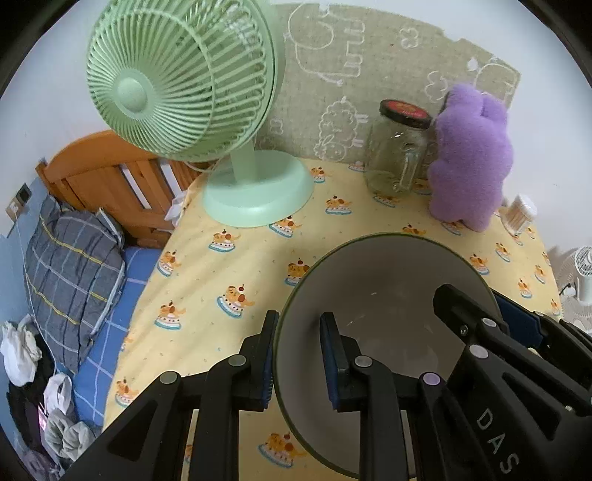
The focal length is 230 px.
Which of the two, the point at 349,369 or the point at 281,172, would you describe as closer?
the point at 349,369

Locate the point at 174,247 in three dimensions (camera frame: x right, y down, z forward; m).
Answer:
(-0.168, -0.015, 0.276)

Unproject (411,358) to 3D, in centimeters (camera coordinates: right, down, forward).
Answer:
(7.3, 6.4, 12.4)

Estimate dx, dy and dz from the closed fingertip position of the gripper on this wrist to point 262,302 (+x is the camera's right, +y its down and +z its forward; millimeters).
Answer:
(-38, 12, 107)

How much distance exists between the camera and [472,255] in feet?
0.865

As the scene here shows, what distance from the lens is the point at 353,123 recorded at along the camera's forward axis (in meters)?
0.315

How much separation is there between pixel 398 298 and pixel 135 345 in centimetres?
27.4

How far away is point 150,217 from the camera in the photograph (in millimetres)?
595

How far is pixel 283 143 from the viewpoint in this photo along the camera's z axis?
0.370m

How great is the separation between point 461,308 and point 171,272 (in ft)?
0.960

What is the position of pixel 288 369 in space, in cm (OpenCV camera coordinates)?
(-0.4, 4.7, 8.7)

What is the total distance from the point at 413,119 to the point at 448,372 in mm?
262

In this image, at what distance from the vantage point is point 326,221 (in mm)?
297

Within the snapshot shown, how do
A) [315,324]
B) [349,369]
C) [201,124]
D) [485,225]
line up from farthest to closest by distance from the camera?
[485,225], [201,124], [315,324], [349,369]

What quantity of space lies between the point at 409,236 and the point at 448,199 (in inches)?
8.97

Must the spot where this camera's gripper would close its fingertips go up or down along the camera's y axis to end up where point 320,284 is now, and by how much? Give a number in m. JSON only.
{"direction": "up", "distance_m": 0.022}

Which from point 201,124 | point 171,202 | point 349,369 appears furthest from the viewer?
point 171,202

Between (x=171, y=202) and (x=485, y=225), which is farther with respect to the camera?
(x=171, y=202)

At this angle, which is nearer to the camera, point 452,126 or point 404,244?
point 404,244

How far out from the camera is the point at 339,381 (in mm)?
70

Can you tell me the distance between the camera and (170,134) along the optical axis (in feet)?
0.488

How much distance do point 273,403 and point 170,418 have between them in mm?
161

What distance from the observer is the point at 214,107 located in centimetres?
12.8

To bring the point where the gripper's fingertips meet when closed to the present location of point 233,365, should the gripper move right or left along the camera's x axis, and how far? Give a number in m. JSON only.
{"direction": "left", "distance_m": 0.023}

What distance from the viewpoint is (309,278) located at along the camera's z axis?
4.10 inches

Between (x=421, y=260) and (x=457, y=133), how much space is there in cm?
24.4

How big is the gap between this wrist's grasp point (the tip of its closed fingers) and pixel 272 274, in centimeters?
13.0
